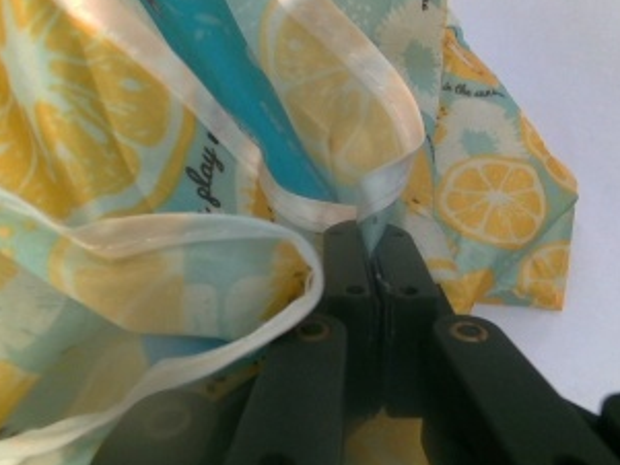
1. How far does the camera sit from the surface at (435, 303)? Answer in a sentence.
Relative to the camera, the surface at (435, 303) sits at a depth of 0.079 m.
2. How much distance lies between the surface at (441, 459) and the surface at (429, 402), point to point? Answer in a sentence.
Taking depth into account, the surface at (441, 459) and the surface at (429, 402) are 0.008 m apart.
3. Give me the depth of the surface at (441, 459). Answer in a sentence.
The estimated depth of the surface at (441, 459) from the camera is 0.066 m.
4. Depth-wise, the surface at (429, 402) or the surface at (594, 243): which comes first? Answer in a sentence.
Between the surface at (429, 402) and the surface at (594, 243), the one more in the foreground is the surface at (429, 402).
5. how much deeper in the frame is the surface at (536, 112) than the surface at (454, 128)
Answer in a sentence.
The extra depth of the surface at (536, 112) over the surface at (454, 128) is 0.075 m.
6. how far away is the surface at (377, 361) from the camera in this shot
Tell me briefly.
The surface at (377, 361) is at a depth of 0.082 m.
